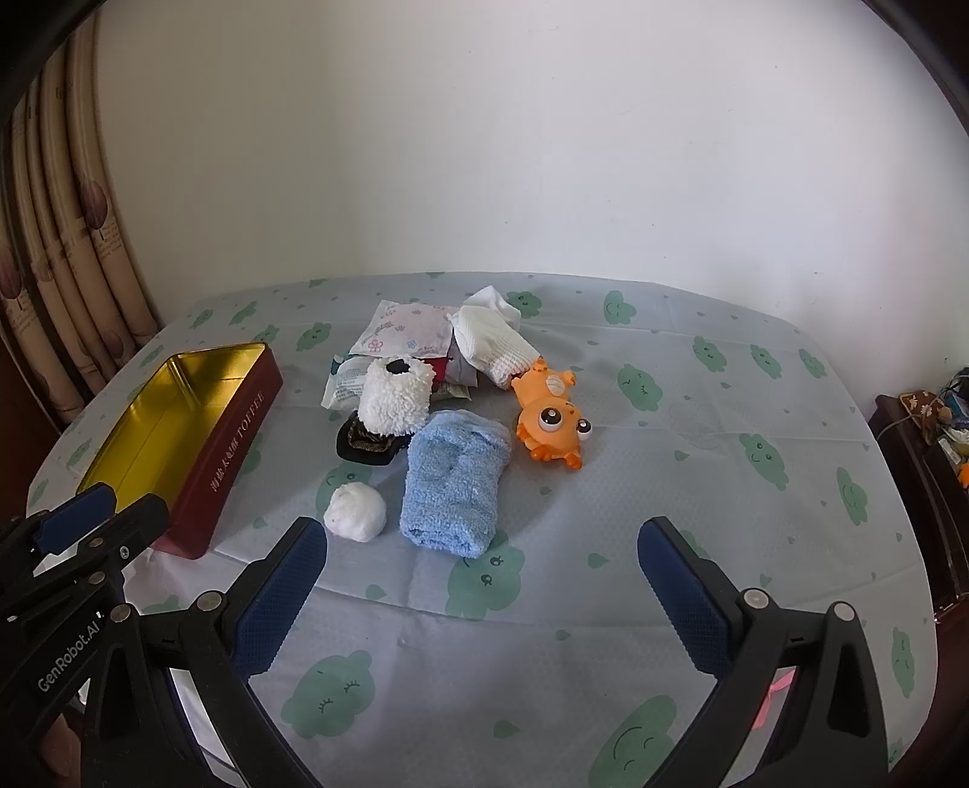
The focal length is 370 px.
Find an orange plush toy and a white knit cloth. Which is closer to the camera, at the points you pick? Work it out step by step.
Orange plush toy: at (553, 428), depth ≈ 25.9 cm
White knit cloth: at (489, 343), depth ≈ 30.5 cm
Compare the depths: 25.9 < 30.5
Answer: orange plush toy
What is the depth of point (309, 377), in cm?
38.6
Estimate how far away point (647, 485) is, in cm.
26.0
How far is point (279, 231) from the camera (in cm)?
53.4
